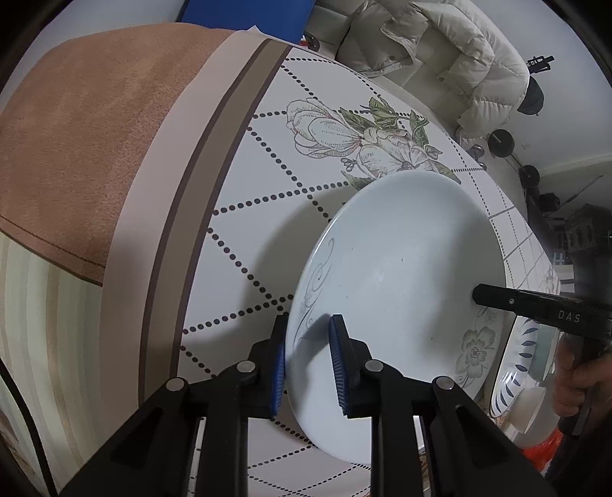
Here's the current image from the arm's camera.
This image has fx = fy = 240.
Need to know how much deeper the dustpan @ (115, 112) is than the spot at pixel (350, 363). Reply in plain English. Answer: I can't see the dustpan here.
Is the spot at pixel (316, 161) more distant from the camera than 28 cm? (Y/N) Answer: N
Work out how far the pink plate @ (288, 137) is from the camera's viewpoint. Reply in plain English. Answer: The camera can't see the pink plate from here.
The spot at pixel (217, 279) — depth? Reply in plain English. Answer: 11.3 cm.
